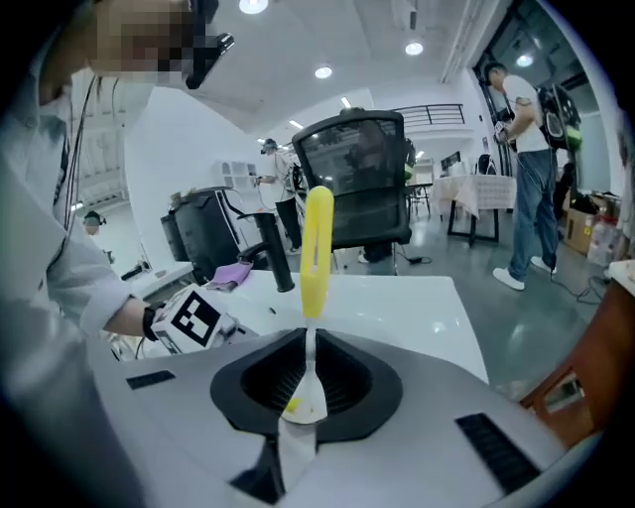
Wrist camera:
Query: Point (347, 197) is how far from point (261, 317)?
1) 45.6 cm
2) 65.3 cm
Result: 2
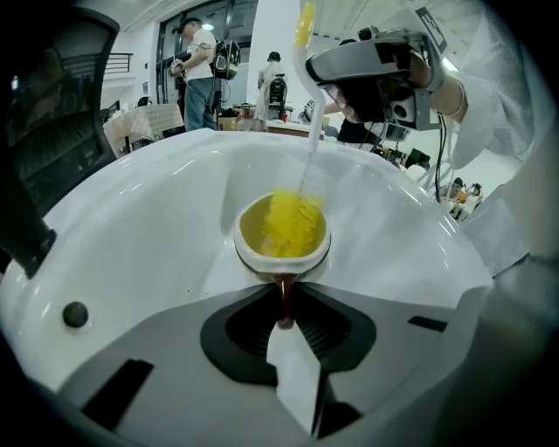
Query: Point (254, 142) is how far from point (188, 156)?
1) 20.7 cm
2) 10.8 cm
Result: 2
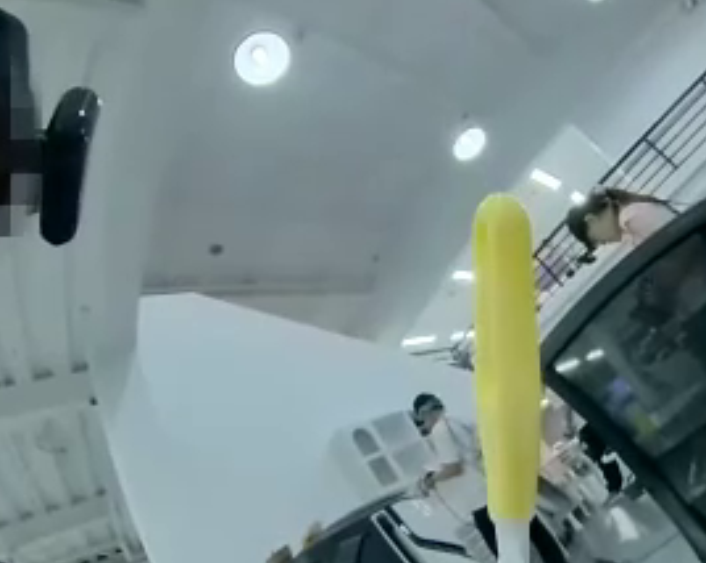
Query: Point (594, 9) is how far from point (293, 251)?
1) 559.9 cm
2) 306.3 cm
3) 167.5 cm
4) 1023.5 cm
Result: 1
